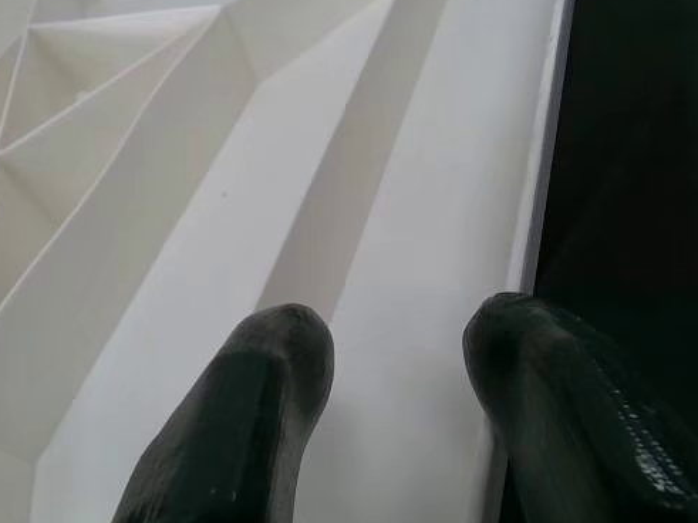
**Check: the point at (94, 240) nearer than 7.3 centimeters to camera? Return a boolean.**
False

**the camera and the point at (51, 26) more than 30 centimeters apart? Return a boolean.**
False

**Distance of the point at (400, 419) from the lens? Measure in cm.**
Approximately 10.6 centimeters

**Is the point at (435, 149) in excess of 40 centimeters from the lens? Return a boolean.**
False

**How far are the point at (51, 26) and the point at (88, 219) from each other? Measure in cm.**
Approximately 10.3 centimeters

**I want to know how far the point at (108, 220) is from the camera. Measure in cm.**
Approximately 16.2 centimeters

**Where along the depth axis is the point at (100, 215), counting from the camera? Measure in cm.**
Approximately 16.0 centimeters

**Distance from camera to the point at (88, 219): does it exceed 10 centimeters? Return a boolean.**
True

